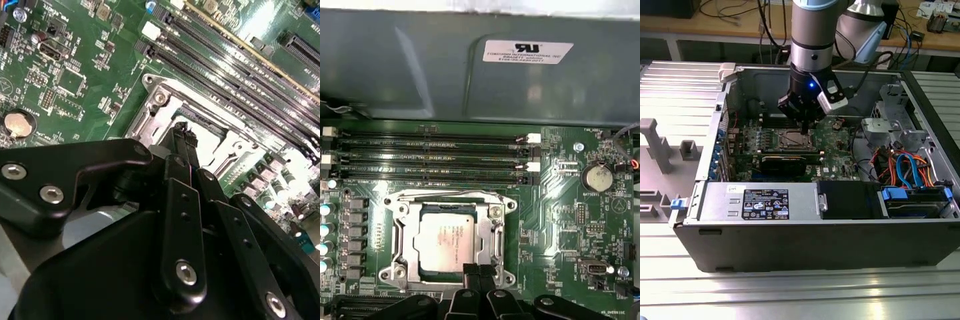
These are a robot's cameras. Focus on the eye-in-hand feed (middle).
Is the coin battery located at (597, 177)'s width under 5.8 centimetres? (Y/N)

Y

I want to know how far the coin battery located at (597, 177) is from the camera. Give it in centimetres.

19.8 centimetres

